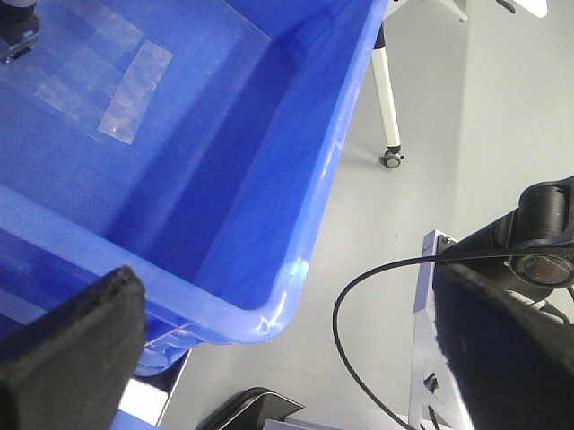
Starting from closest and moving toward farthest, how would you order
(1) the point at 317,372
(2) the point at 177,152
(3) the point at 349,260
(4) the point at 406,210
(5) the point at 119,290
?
(5) the point at 119,290 → (2) the point at 177,152 → (1) the point at 317,372 → (3) the point at 349,260 → (4) the point at 406,210

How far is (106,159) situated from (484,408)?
0.359 m

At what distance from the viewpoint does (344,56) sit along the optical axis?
1.228ft

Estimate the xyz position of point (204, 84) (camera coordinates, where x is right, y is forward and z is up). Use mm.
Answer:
(-89, 474, 119)

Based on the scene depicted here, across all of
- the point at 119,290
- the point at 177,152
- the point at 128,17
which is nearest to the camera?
the point at 119,290

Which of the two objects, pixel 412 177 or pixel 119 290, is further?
pixel 412 177

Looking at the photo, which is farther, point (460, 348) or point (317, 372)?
point (317, 372)

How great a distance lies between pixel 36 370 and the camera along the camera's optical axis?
0.062m

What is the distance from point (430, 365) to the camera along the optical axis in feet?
1.712

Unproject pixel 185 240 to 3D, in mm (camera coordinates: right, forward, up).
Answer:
(-90, 385, -40)

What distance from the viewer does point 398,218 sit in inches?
63.73

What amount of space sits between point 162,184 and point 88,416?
332 mm

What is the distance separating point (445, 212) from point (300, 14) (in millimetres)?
1389

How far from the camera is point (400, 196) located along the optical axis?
1.675m

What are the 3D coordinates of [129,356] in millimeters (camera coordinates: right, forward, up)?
(-32, 90, -33)

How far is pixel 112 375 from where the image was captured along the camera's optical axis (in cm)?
8.4

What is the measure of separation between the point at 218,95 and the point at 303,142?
182mm

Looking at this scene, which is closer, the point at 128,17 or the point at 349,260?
the point at 128,17

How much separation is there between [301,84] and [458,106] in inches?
73.57

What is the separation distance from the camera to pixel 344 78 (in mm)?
332

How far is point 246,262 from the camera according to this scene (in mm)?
285

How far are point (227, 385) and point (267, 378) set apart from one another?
10.7cm

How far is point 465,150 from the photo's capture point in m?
1.992
